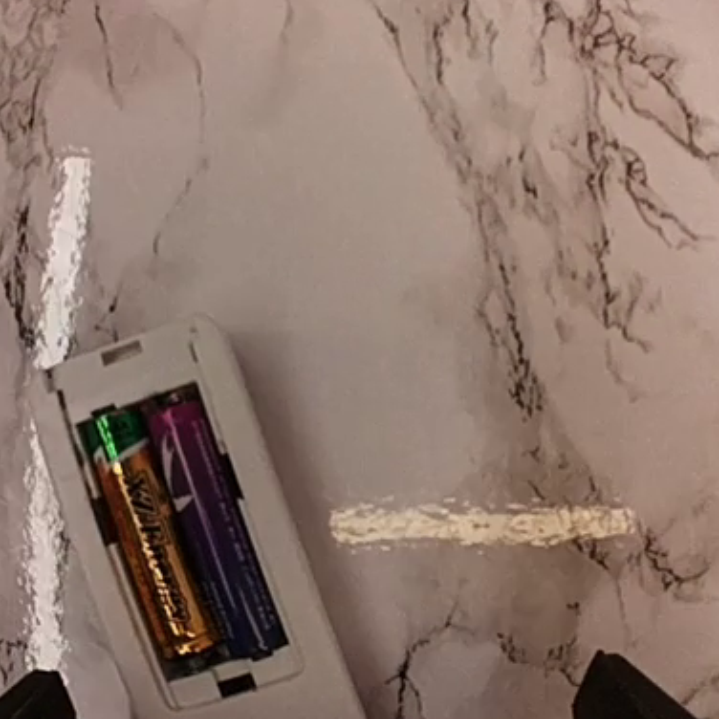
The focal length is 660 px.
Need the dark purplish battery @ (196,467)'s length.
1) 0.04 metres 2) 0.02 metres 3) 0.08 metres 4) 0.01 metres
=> 1
